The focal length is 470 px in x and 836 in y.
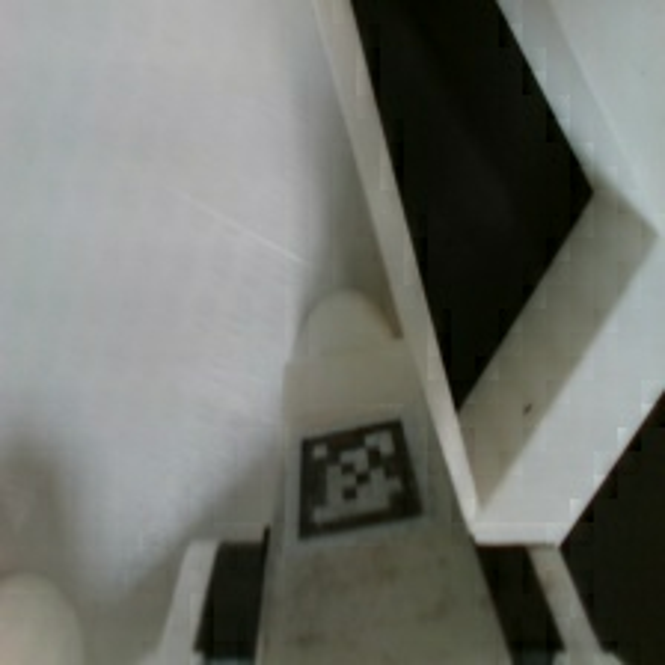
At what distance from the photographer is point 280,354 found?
12.4 cm

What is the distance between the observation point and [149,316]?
0.121 m

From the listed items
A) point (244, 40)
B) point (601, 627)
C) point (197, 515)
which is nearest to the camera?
point (244, 40)

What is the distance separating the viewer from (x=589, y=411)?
0.118 meters

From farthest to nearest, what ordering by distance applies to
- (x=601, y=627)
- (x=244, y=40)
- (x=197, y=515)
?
(x=601, y=627)
(x=197, y=515)
(x=244, y=40)

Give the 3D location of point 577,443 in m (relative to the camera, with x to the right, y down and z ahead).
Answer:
(0.061, 0.017, 0.120)

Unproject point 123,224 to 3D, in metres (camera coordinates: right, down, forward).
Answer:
(-0.053, -0.014, 0.116)

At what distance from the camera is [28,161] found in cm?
11.1

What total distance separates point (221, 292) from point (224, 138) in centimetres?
2.2

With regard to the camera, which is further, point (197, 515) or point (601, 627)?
point (601, 627)

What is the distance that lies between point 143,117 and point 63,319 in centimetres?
3.7

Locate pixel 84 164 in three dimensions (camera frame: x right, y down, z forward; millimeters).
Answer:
(-60, -22, 112)

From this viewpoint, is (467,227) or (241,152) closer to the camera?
(241,152)

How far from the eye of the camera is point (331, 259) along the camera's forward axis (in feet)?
0.390

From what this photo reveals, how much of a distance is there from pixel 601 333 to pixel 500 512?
0.035 m

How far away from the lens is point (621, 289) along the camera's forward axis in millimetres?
113

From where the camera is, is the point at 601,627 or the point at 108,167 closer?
the point at 108,167

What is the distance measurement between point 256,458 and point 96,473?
1.72 inches

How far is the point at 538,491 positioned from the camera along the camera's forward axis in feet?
0.402

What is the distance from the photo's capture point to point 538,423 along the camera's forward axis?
4.71 inches

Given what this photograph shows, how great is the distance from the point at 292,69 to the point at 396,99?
3.2cm

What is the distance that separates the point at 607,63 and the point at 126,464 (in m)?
0.131

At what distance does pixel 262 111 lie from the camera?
0.111 m
